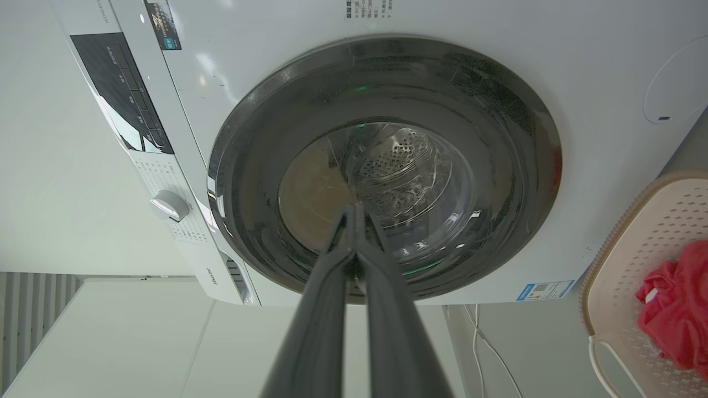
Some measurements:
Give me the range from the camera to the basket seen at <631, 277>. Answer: Its depth is about 40.1 cm.
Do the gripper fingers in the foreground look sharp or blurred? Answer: Blurred
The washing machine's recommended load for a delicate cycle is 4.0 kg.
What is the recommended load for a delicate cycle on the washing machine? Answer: 4.0 kg
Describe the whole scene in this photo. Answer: A tilted view shows a white front-loading washing machine with a large round dark-rimmed door, and a control knob to the left. A pale perforated basket holding pinkish-red fabric sits at the right edge. Dark gripper fingers reach up from the bottom in front of the door.
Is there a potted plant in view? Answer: No
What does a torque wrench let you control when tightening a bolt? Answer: It lets you control how much turning force is applied to the bolt.
